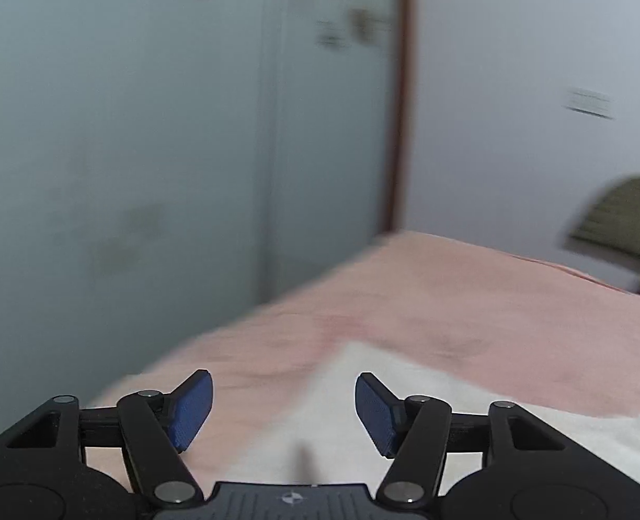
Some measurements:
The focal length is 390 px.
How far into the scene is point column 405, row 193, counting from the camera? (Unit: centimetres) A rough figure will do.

173 centimetres

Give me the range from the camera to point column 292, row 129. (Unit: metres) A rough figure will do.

1.07 metres

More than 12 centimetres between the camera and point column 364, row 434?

yes

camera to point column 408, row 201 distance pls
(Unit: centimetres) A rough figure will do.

173 centimetres

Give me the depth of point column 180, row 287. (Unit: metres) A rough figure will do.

0.85 metres

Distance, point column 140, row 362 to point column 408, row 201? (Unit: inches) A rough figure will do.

53 inches

